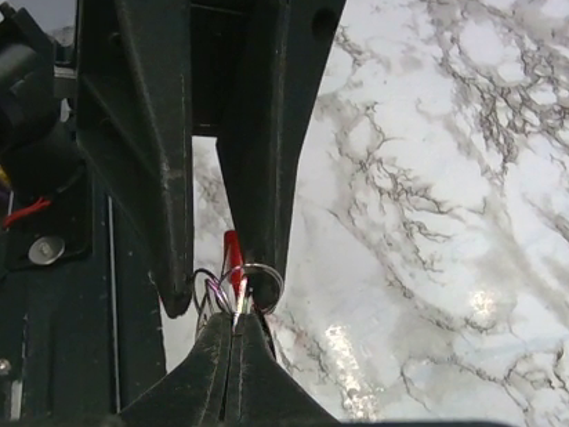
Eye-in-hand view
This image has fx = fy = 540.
the point at (303,216) depth (from camera) (meters): 0.433
the point at (260,166) depth (from camera) (meters): 0.156
the point at (460,395) depth (from camera) (meters): 0.322
the point at (50,192) depth (from camera) (meters): 0.463
